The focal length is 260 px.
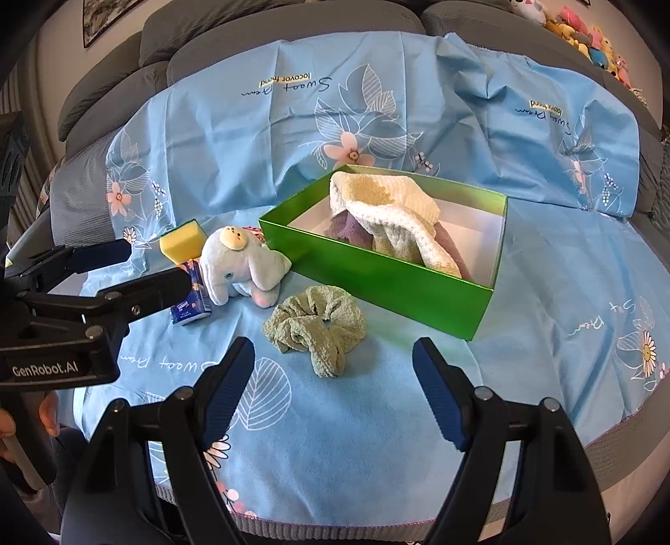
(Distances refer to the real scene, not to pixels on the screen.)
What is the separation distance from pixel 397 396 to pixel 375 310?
0.096 meters

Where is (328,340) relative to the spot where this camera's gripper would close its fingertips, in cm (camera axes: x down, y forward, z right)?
(2.1, 8.6, -0.8)

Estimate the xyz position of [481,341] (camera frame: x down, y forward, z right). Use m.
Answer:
(0.067, 0.216, 0.142)

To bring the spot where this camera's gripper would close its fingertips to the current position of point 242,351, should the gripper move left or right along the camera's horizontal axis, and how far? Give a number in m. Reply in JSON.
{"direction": "left", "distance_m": 0.040}

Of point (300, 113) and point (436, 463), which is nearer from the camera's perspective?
point (436, 463)

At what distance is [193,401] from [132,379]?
27.7 centimetres

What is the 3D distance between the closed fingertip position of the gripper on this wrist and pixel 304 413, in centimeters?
10.7

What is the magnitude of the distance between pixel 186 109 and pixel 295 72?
0.797 ft

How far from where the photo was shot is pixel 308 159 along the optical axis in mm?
405

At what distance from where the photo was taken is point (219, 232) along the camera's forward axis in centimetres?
25.2

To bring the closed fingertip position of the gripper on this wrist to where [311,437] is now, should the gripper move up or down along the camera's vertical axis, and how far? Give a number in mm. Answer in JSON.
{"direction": "down", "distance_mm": 96}

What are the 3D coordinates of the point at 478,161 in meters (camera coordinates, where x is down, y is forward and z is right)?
(-0.225, 0.423, 0.284)

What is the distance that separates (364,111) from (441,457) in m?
0.467

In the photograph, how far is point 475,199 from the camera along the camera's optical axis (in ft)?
1.036

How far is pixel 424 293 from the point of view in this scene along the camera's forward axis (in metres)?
0.217

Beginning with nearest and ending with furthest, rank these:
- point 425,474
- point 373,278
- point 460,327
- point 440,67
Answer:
point 425,474 < point 460,327 < point 373,278 < point 440,67

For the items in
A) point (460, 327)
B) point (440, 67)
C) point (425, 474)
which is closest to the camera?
point (425, 474)

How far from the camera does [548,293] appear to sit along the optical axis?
25.1cm

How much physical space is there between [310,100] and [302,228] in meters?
0.234

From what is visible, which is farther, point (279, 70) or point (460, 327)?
point (279, 70)

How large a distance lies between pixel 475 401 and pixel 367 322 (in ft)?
0.615

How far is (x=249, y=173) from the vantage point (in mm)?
434

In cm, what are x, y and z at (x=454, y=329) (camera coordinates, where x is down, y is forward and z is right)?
(5.3, 22.1, 11.2)

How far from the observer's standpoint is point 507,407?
0.061 m

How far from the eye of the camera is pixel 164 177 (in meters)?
0.453

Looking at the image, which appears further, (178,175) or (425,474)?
(178,175)

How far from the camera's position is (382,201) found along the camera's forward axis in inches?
10.76
